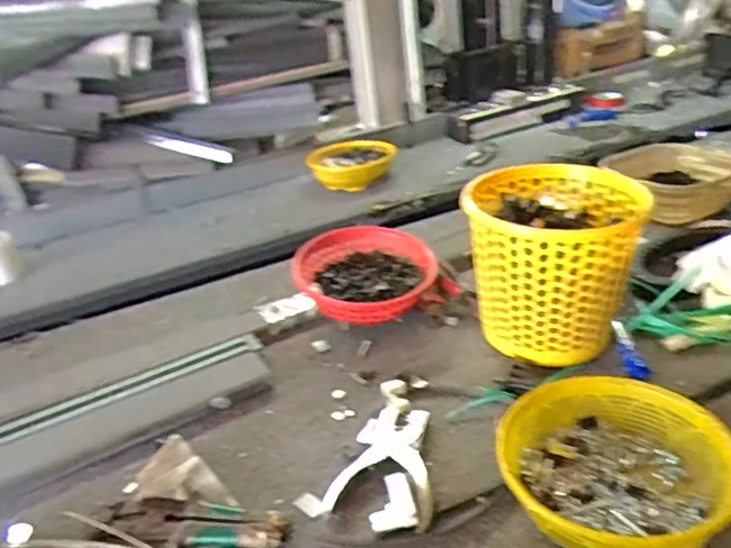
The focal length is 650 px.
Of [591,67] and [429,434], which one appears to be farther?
[591,67]

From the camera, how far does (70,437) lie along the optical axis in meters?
0.78

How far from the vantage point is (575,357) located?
754 millimetres

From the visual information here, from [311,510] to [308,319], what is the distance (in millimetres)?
369

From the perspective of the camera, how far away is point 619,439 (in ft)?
2.08

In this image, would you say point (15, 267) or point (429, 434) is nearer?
point (429, 434)

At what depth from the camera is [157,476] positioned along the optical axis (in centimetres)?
65.0

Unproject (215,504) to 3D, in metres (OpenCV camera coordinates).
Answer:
(-0.149, 0.228, 0.641)

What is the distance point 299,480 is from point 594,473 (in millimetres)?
292

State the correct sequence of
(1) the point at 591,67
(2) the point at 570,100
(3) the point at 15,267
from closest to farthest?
(3) the point at 15,267, (2) the point at 570,100, (1) the point at 591,67

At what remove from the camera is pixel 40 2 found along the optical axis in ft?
4.95

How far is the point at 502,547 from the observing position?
22.45 inches

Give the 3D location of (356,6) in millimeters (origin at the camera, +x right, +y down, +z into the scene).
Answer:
(-28, -847, 2048)

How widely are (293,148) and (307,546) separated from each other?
1.66m

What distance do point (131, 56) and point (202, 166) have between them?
0.37m

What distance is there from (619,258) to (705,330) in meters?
0.20

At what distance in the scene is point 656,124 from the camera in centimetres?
218.3

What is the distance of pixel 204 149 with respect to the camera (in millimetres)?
1966

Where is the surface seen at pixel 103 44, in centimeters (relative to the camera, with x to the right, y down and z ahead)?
(-66.6, -58.4, 164.7)

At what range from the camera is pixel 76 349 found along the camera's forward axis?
0.95 metres

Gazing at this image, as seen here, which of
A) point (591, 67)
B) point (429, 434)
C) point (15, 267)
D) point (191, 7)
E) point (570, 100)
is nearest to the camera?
point (429, 434)

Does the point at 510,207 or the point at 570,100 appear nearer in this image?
the point at 510,207

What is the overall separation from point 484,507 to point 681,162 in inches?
36.60
